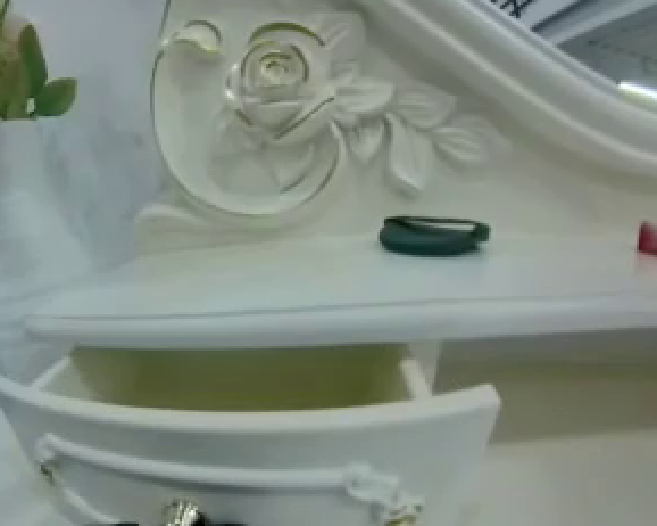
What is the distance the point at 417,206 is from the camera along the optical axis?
0.234 m

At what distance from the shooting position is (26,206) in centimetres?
16.0

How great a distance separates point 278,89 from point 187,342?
15.3cm

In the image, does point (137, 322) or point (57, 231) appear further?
point (57, 231)

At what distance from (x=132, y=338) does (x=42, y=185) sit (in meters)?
0.151

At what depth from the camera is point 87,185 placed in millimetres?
249

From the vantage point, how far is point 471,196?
9.26 inches

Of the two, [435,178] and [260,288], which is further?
[435,178]

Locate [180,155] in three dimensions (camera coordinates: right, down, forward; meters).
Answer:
(-0.089, -0.073, 0.212)

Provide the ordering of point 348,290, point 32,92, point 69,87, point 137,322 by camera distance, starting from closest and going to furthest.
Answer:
point 137,322
point 348,290
point 32,92
point 69,87

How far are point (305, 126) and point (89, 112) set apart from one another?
18.2cm

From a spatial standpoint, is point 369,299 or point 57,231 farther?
point 57,231

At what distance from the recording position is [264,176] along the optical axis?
0.741 ft

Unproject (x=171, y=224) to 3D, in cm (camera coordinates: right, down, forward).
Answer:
(-10.5, -3.1, 22.6)

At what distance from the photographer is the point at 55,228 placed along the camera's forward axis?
17.5 cm

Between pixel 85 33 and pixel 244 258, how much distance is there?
0.237 meters

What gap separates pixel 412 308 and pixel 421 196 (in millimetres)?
135

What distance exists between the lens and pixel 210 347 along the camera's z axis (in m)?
0.105

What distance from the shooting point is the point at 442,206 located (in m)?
0.234

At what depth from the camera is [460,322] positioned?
0.115 m

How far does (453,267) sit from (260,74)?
14.1 cm

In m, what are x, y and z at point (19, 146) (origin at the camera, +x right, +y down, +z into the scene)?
(-0.177, -0.086, 0.156)

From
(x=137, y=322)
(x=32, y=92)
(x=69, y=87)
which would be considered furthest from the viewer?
(x=69, y=87)
